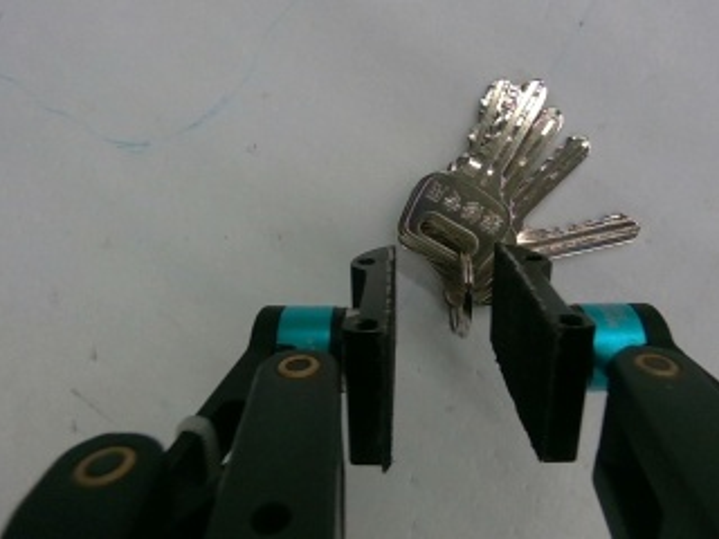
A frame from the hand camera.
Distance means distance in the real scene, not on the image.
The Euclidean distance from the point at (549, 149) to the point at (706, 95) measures 4.1 cm.
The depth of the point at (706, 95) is 11.7 cm.
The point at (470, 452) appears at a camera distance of 12.5 cm.
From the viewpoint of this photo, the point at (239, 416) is 7.5 cm away.
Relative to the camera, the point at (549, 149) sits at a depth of 12.4 cm.
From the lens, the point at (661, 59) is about 11.9 cm away.
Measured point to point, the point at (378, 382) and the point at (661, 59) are 11.3 cm apart.
